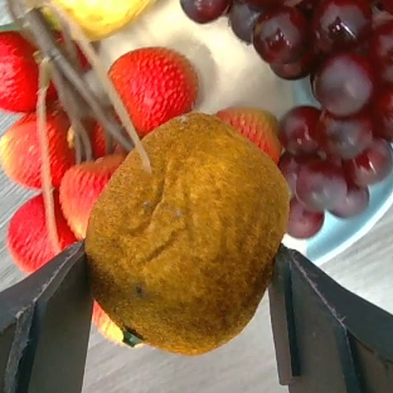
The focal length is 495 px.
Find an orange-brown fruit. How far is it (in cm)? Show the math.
Position in the image: (183, 233)
Opposite edges: (130, 329), (249, 140)
Size in the image = √((249 - 130)² + (329 - 140)²) = 223 px
Actual size ≈ 6.1 cm
Depth = focal length · actual size / size in the image = 495 · 6.1 / 223 = 13.5 cm
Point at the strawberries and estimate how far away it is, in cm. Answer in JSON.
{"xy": [152, 88], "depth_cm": 20.2}
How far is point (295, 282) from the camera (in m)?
0.123
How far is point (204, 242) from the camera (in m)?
0.124
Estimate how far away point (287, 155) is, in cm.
21.1
